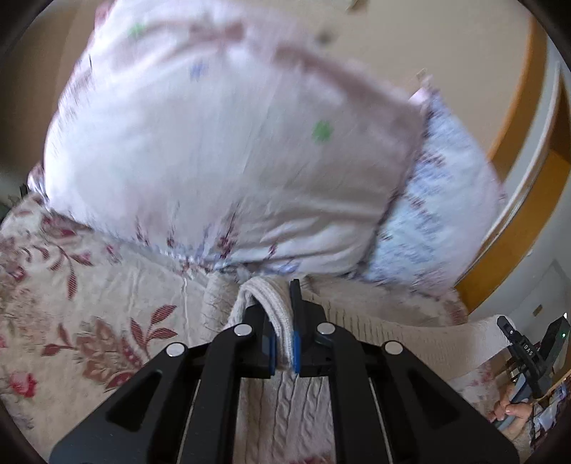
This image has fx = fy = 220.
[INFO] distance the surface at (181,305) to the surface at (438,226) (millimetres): 448
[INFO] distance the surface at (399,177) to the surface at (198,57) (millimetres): 328
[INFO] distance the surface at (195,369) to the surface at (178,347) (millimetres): 10
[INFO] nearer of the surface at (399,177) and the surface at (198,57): surface at (198,57)
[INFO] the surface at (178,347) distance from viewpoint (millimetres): 65
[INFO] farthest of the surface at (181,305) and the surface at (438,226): surface at (438,226)
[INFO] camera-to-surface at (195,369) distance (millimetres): 63
